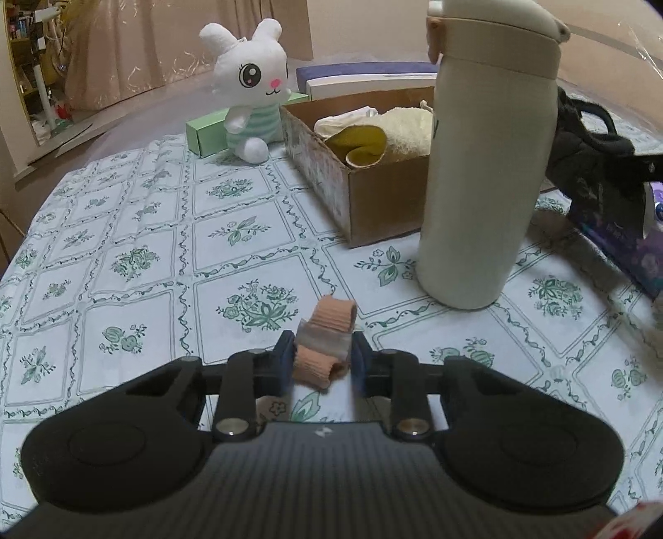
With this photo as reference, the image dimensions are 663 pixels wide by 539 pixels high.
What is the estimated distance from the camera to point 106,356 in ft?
0.545

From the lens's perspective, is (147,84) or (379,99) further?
(147,84)

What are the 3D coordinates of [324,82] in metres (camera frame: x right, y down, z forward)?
(0.002, -0.286, 0.434)

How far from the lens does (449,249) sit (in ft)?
0.540

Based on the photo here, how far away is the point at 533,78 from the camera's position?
0.297ft

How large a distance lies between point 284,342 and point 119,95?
208.7 cm

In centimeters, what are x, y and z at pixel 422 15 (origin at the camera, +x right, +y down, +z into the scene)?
(46.7, -115.6, 105.2)

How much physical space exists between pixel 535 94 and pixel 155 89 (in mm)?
1942

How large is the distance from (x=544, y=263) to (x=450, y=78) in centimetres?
17.0

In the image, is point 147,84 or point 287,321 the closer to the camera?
point 287,321

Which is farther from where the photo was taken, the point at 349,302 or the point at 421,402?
the point at 349,302

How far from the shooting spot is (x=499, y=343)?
0.160 m

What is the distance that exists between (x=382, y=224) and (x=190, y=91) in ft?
3.229

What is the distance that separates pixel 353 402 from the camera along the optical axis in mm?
144

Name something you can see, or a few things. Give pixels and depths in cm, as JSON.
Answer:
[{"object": "cardboard box", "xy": [373, 195], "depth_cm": 20.4}, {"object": "upright bottle", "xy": [485, 166], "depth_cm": 12.4}]

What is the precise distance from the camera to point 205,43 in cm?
26.3

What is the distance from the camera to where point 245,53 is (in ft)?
0.924

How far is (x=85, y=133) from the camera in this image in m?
0.920
